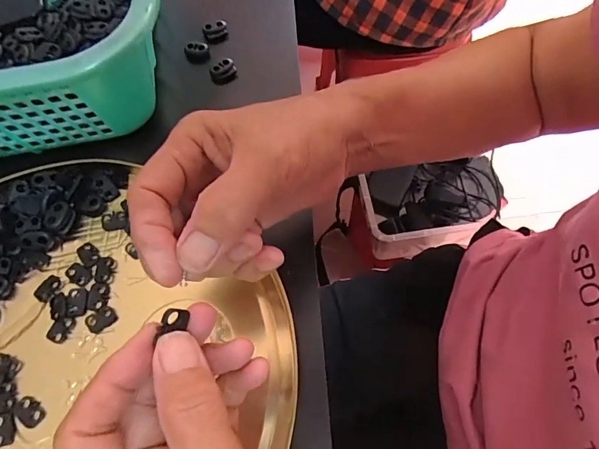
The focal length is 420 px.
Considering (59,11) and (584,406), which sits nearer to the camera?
(584,406)

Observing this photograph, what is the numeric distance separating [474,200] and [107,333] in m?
0.66

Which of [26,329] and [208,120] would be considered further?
[26,329]

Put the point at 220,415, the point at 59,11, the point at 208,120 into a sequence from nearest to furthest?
the point at 220,415 < the point at 208,120 < the point at 59,11

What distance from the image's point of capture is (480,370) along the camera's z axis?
0.31 m

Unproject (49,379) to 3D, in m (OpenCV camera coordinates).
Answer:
(-0.154, 0.095, 0.257)

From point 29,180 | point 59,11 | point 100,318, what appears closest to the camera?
point 100,318

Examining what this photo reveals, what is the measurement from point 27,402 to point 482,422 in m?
0.30

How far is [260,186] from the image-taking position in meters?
0.18

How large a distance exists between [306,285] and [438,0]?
55.7cm

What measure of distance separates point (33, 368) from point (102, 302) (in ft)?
0.18

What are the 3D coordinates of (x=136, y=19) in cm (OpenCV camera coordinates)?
(-9.7, -12.2, 24.9)

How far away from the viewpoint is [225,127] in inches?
7.71

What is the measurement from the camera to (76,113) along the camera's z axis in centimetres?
28.3

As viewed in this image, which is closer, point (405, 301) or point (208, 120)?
point (208, 120)

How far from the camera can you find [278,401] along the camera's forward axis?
0.25 metres

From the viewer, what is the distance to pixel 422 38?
0.72 meters

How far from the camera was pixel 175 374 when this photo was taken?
15.5cm

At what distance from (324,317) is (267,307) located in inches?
7.31

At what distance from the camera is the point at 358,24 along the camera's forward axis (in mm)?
716

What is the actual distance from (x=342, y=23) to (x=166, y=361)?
70.8 centimetres

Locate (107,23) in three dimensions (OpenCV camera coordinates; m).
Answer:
(-0.168, -0.176, 0.366)

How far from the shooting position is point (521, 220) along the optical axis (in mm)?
587
